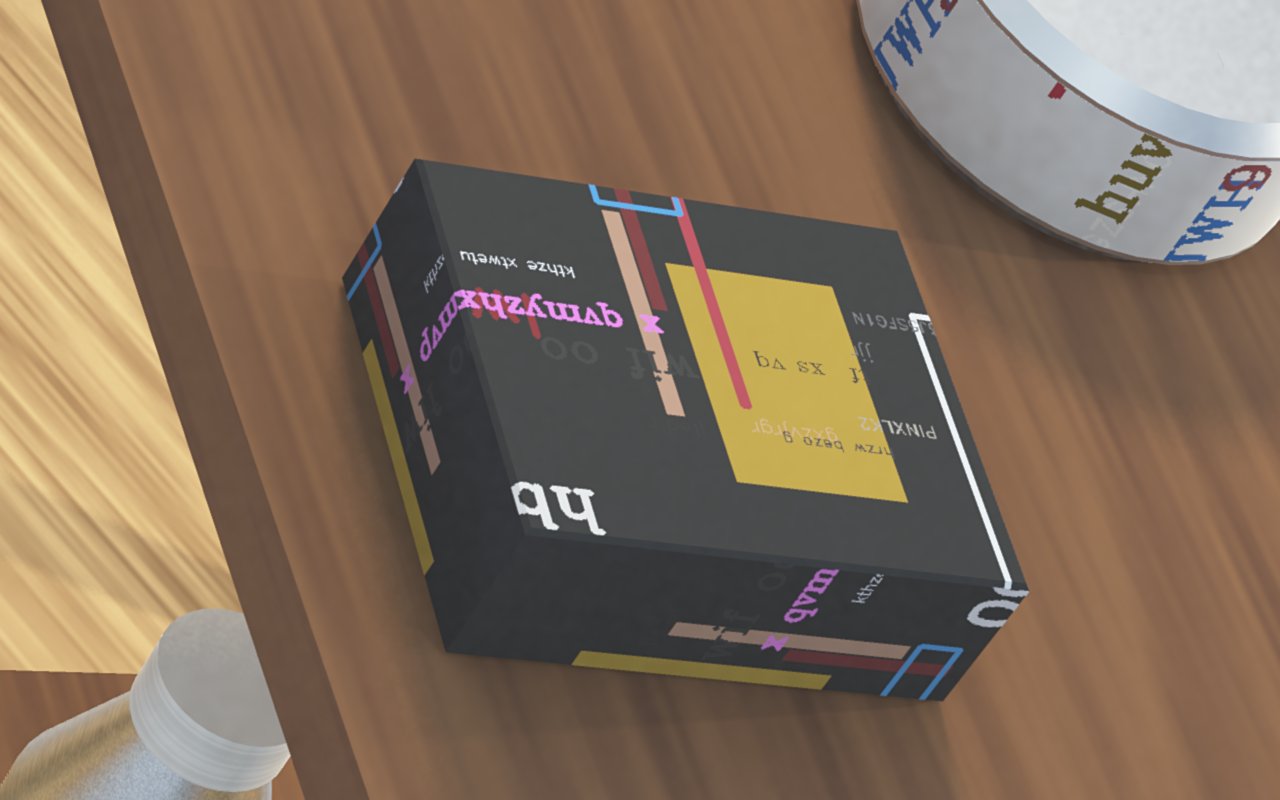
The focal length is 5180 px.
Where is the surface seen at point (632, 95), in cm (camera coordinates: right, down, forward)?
(-0.1, -5.0, 84.3)

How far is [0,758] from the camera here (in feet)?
3.48

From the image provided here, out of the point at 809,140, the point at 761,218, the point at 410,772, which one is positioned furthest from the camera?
the point at 809,140

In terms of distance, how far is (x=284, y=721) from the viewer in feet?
2.41

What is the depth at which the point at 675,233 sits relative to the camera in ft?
2.55

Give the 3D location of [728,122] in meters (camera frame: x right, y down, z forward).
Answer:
(0.015, -0.046, 0.849)

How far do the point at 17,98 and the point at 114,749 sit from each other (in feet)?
1.15

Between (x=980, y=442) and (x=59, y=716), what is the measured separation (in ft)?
1.02

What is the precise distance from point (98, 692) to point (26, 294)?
128mm

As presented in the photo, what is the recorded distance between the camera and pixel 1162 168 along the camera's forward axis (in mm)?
852

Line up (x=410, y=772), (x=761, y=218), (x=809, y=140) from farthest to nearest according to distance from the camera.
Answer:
(x=809, y=140) → (x=761, y=218) → (x=410, y=772)

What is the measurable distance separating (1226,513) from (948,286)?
0.06 m

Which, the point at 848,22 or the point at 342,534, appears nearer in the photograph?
the point at 342,534

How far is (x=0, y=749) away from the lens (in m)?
1.06

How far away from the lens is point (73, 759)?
90.5 centimetres

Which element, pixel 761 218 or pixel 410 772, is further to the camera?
pixel 761 218

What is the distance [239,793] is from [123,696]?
2.8cm

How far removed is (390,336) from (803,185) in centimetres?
10.9

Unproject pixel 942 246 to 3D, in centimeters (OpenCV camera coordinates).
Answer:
(5.0, -2.5, 85.3)

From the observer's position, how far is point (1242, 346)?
872mm

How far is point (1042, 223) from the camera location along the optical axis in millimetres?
862

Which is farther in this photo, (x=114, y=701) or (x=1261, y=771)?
(x=114, y=701)

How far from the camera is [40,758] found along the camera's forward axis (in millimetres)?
913
